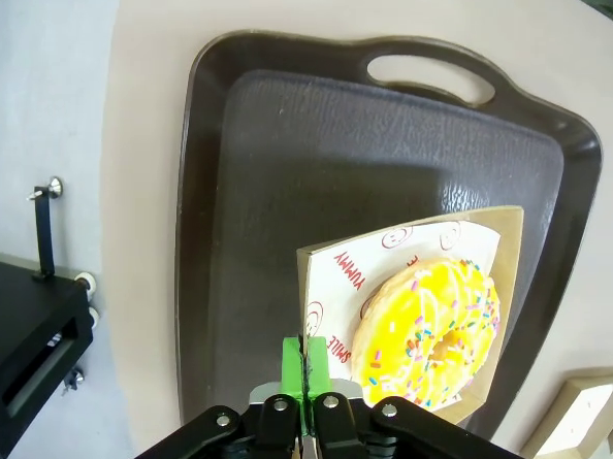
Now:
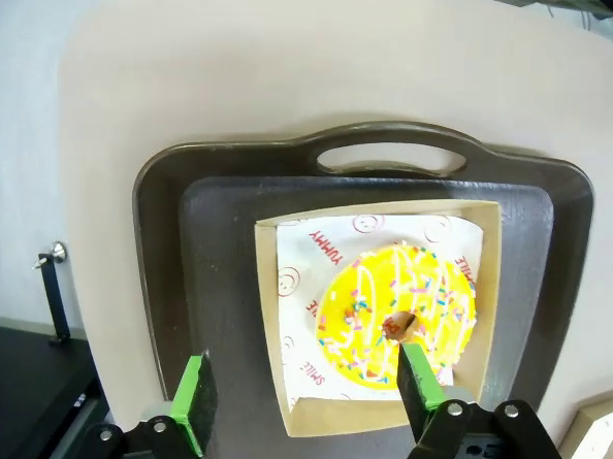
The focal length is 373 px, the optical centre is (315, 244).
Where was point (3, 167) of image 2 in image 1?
[13, 97]
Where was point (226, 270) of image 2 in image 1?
[261, 160]
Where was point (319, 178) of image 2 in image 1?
[364, 87]
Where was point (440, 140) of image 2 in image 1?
[477, 66]
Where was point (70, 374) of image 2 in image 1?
[50, 311]
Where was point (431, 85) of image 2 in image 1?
[470, 29]
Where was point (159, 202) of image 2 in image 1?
[212, 82]
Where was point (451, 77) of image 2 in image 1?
[487, 27]
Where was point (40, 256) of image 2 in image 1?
[36, 188]
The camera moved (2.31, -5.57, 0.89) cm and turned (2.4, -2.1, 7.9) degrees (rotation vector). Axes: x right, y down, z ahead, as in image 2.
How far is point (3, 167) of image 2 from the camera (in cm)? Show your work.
Match in image 1: (13, 97)
Lens distortion: too large to triangulate
Depth ≈ 95.8 cm
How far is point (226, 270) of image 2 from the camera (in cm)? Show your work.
Match in image 1: (261, 160)
Lens distortion: small
Corrected for the turn = (261, 160) rotated by (-2.4, 2.1, -7.9) degrees = (265, 184)
Shift in y = 184 - 270 = -86 px
Pixels from centre = 184 - 244 = -60 px
Depth = (focal length × move down - pixels from centre × move ahead) / shift = (373 × (-5.57) - (-60) × 0.89) / (-86) = (-2077.61 - (-53.4)) / (-86) = -2024.21 / (-86) = 23.5 cm
